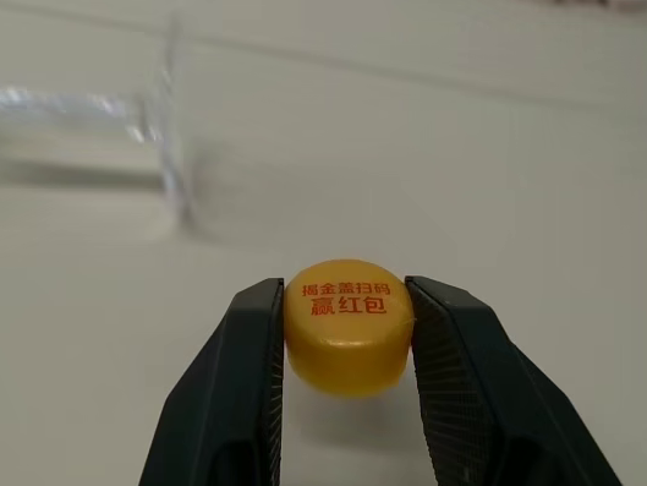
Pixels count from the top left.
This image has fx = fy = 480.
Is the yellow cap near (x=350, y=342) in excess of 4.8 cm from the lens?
Yes
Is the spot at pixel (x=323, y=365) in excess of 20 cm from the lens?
No
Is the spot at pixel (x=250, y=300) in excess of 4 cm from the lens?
Yes
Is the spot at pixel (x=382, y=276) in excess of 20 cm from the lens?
No
